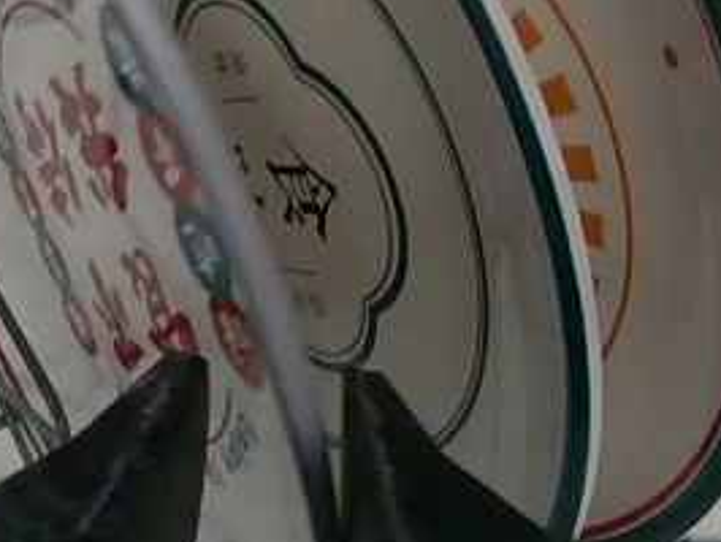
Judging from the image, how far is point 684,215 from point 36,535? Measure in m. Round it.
0.10 m
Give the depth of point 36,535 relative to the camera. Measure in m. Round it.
0.08 m
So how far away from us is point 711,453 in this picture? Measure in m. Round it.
0.15 m
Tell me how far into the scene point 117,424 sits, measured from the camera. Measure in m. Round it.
0.11 m
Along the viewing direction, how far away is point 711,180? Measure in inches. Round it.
5 in
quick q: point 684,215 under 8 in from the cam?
yes
